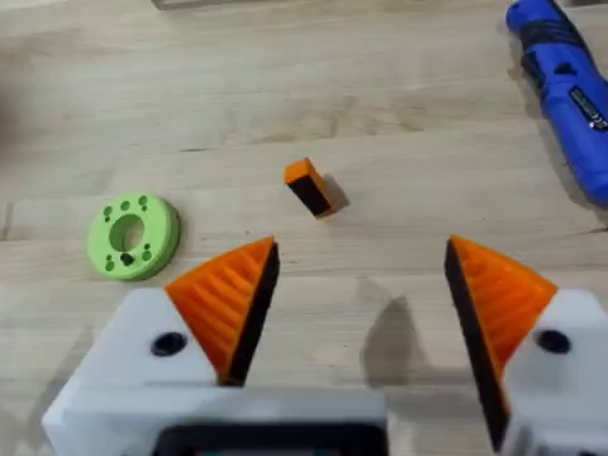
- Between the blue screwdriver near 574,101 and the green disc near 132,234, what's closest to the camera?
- the blue screwdriver
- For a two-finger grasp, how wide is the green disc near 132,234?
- 9.4 centimetres
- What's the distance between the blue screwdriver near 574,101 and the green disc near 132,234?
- 42.1 centimetres
